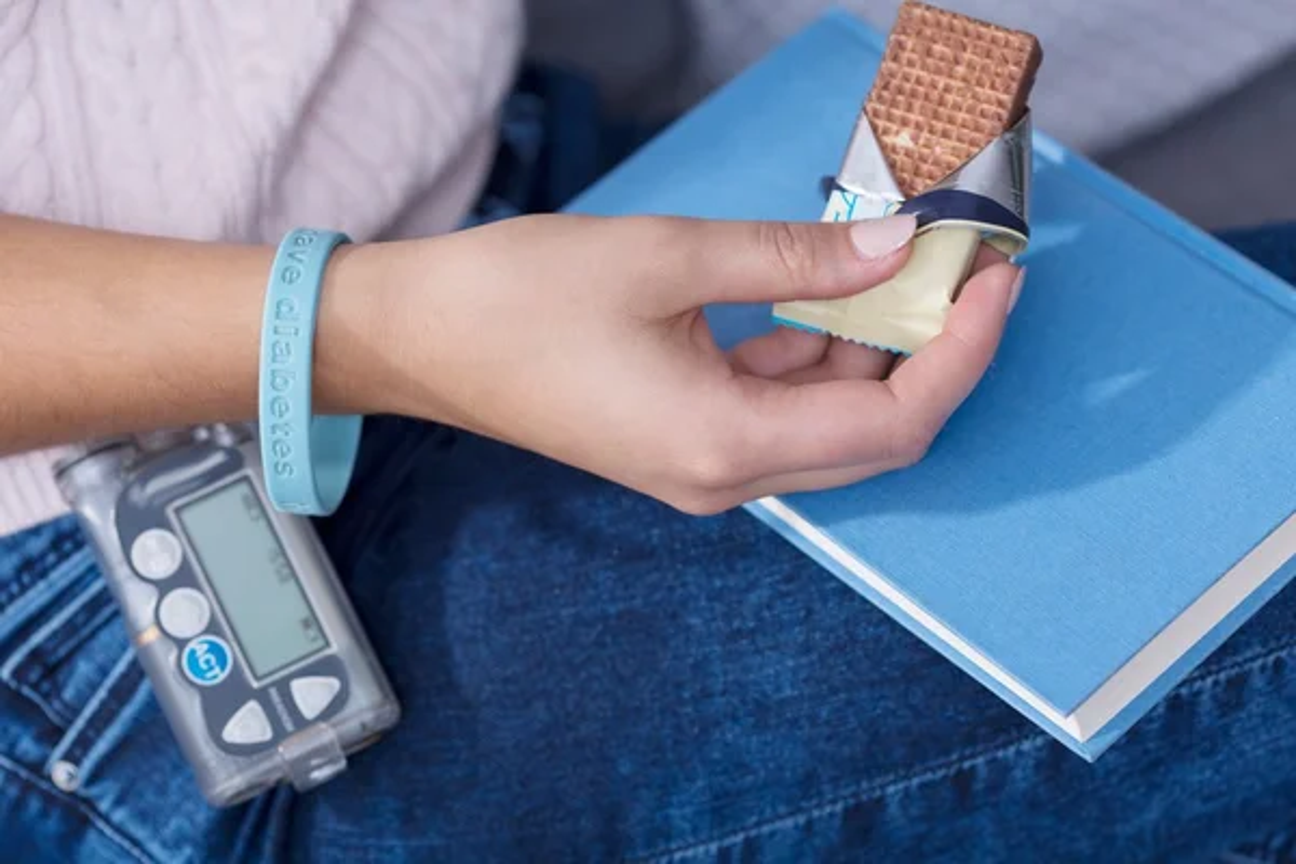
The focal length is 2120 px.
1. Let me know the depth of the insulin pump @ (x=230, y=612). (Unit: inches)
I'd estimate 20 in.
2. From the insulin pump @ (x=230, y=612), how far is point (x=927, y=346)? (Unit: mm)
Close to 184 mm.
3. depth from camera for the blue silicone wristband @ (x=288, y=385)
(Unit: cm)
Roughly 47 cm from the viewpoint.
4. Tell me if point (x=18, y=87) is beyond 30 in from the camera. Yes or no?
no
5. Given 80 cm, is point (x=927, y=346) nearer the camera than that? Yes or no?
yes
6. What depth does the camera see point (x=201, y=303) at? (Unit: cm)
Somewhere near 49 cm.
